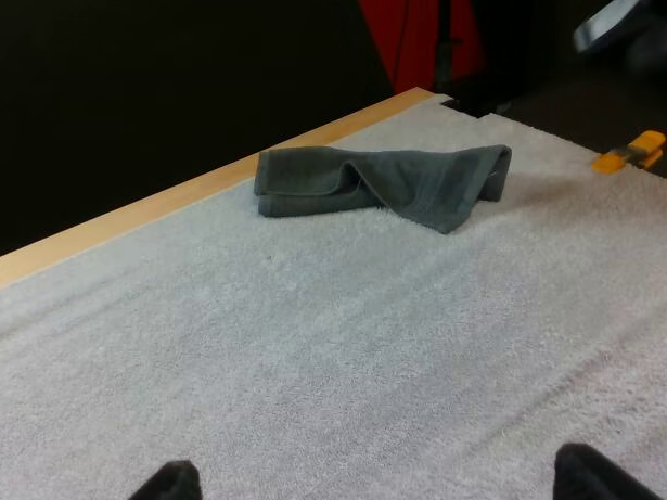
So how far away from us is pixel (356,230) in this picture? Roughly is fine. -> 62 cm
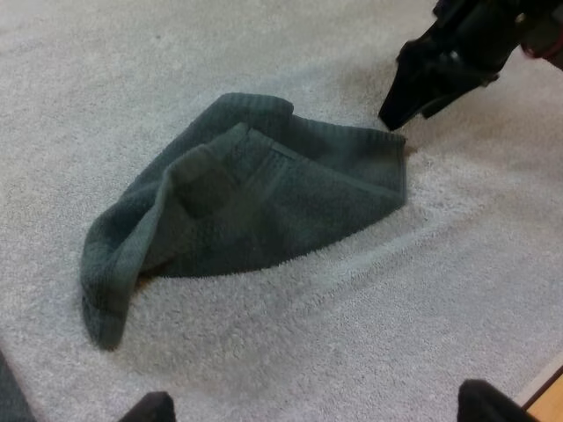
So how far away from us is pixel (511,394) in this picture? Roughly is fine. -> 35 cm
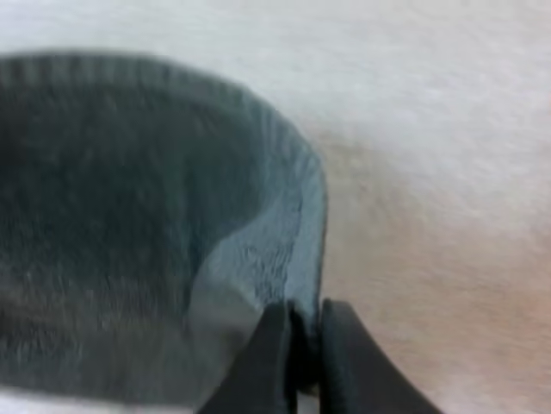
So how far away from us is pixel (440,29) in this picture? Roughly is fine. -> 41 cm
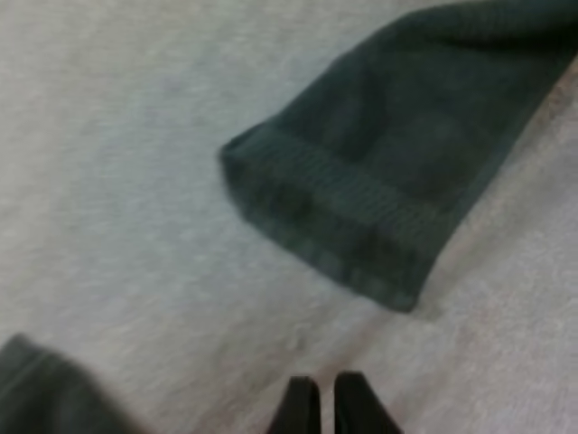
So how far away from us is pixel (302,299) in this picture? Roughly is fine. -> 33 cm
